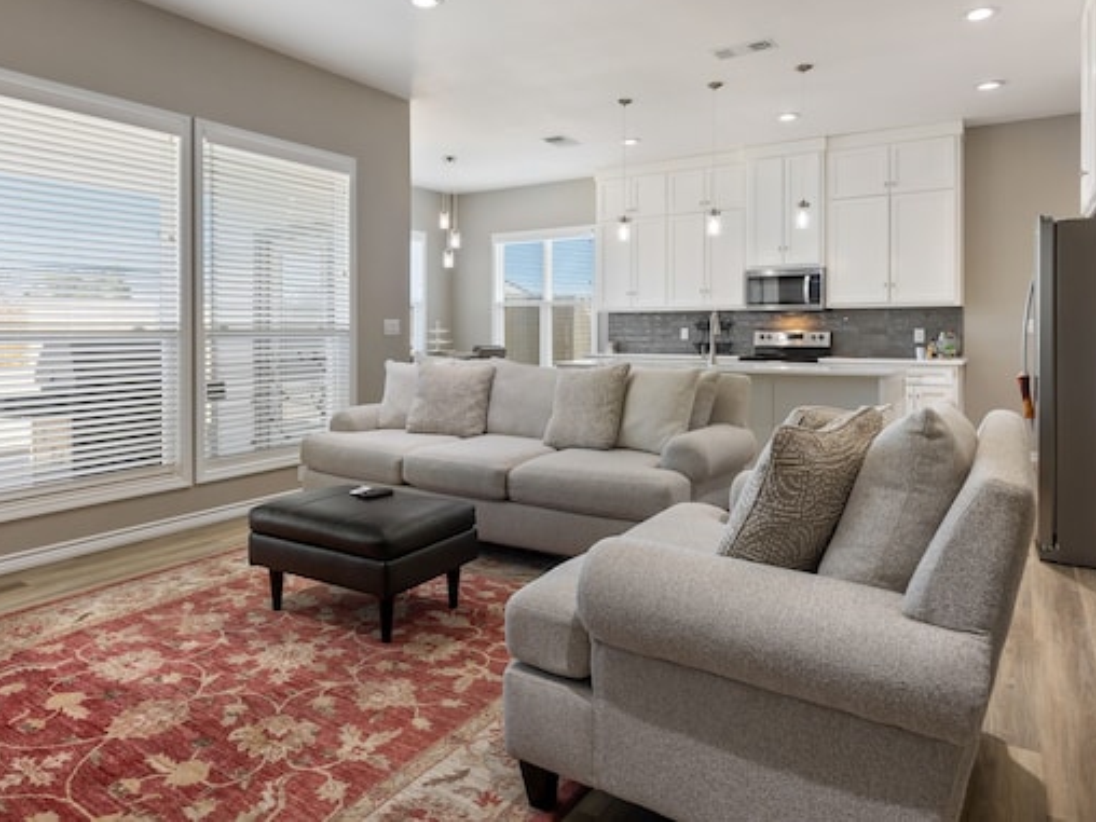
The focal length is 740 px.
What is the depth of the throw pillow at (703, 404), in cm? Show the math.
Edges: (710, 370), (697, 429)
Physical size: about 31.2 cm
Apparent size = sqrt((710 - 697)^2 + (429 - 370)^2) = 60 px
Depth = focal length * physical size / apparent size = 740 * 31.2 / 60 = 384.8 cm
